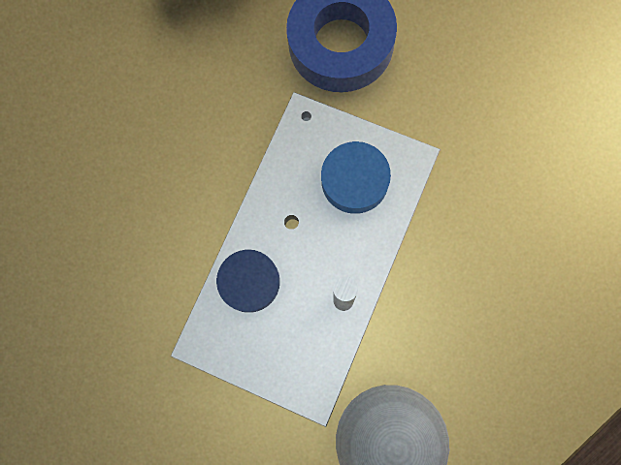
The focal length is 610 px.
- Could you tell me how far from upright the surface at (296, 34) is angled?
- 90°.
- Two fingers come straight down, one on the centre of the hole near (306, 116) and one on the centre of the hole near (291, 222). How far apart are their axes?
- 2.5 inches.
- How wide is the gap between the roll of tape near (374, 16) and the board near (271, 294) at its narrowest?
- 0.5 inches.
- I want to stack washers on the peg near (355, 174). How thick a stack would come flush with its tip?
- 0.5 inches.
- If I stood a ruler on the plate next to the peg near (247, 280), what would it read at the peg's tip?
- 0.3 inches.
